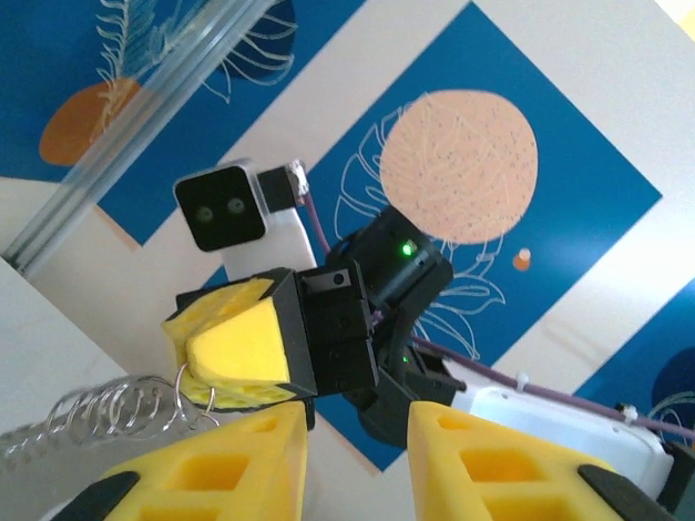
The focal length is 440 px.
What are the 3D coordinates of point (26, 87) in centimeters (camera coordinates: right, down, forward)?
(-34.7, -18.7, 46.9)

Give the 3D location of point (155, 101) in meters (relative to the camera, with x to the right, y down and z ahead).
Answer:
(-0.283, -0.235, 0.642)

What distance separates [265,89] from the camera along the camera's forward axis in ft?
2.171

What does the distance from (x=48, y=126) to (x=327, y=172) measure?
0.367 m

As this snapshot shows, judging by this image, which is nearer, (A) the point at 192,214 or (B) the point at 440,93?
(A) the point at 192,214

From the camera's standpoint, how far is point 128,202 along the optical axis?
2.237 feet

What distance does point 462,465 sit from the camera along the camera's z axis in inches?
2.57

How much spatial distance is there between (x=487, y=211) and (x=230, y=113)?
0.422 metres

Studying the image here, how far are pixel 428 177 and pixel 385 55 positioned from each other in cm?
19.4

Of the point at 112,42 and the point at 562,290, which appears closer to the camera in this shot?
the point at 112,42

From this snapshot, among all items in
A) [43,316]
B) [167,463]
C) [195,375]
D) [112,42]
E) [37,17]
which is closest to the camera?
[167,463]

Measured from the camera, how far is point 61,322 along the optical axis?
61.3cm

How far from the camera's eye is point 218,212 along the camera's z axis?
0.228m

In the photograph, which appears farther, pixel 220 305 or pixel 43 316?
pixel 43 316

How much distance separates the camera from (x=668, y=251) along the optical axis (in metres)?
0.665

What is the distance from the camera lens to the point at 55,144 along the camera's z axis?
0.575 metres

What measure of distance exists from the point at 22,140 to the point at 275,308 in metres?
0.527

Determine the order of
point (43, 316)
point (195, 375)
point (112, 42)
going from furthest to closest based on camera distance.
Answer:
point (43, 316) → point (112, 42) → point (195, 375)

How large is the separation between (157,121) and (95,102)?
0.098 meters

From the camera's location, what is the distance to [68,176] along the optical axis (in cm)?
64.5

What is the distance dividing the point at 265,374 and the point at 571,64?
0.694 metres

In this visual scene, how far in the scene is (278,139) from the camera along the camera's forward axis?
0.668 meters

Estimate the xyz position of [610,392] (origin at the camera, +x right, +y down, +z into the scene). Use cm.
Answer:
(42.0, 21.2, 68.6)
